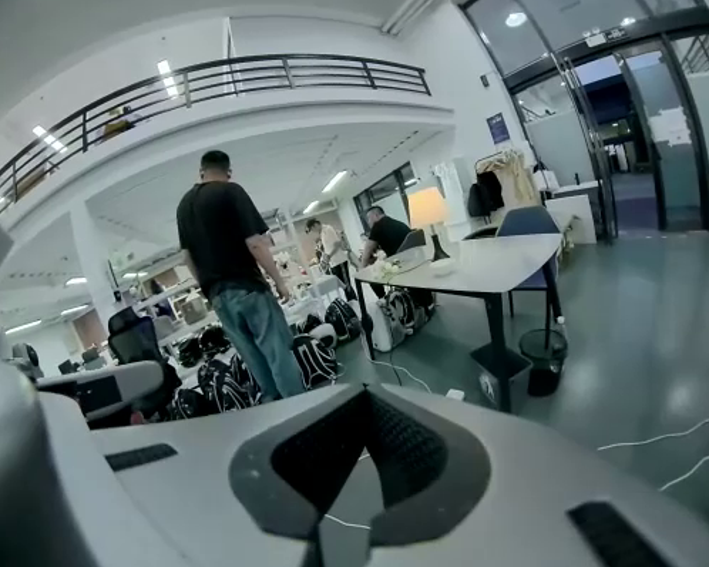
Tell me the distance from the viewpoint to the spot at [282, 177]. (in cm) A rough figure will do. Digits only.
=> 401
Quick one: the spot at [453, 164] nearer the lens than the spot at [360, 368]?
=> no
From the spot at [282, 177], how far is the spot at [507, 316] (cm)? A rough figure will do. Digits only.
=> 442
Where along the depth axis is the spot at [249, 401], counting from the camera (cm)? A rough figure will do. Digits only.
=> 148
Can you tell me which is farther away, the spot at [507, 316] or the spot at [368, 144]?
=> spot at [368, 144]
